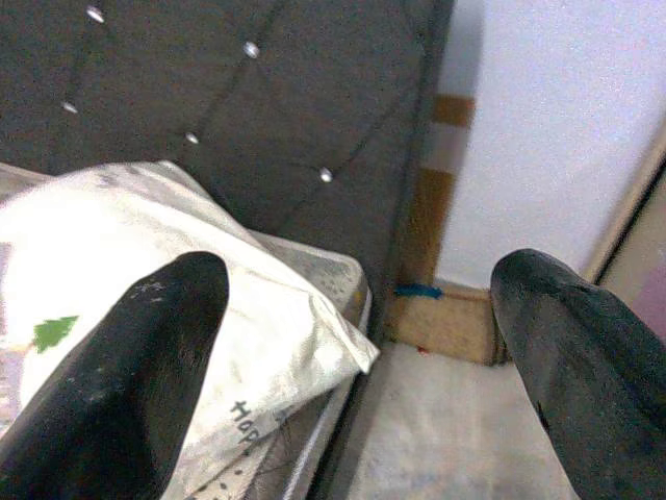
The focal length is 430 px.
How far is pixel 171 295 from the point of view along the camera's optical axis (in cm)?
7.4

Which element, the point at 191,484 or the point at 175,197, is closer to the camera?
the point at 191,484

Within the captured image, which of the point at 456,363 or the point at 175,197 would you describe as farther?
the point at 456,363

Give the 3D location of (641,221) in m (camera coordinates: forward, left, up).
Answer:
(0.900, -0.650, 0.058)

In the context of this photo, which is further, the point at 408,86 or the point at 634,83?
the point at 634,83

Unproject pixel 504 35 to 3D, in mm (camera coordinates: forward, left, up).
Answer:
(855, -339, 430)

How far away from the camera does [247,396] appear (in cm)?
39.0

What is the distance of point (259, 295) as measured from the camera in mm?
450

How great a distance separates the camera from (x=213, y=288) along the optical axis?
9.4 centimetres

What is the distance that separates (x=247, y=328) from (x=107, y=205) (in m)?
0.269

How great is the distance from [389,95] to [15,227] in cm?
51.0

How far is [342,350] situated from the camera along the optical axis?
17.68 inches

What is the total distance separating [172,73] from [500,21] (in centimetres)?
63.9

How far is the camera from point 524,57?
863mm

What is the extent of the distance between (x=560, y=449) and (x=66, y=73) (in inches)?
35.22

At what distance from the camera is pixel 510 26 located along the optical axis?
845 mm

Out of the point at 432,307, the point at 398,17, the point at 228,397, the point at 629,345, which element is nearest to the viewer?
the point at 629,345

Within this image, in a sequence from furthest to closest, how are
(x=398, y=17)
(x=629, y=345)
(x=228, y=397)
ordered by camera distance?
1. (x=398, y=17)
2. (x=228, y=397)
3. (x=629, y=345)

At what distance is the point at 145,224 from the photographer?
51.1 cm

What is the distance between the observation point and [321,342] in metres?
0.437

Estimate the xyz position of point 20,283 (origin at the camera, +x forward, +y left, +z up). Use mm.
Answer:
(450, 338, -38)

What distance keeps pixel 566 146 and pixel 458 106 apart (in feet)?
0.823

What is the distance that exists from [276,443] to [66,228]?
1.155ft
